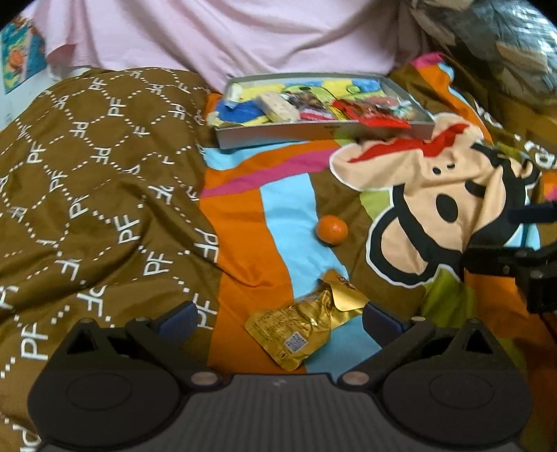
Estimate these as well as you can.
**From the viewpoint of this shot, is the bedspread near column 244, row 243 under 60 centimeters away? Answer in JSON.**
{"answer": true}

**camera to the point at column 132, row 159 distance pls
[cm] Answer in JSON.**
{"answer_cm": 28.1}

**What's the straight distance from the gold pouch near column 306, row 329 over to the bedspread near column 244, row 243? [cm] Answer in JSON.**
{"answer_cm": 12.2}

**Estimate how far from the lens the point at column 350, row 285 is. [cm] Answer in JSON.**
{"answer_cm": 21.9}

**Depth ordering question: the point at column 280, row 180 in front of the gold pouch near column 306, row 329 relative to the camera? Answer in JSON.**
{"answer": false}

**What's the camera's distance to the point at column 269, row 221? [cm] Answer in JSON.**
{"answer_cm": 30.0}

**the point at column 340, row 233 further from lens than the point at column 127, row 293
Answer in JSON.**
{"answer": true}

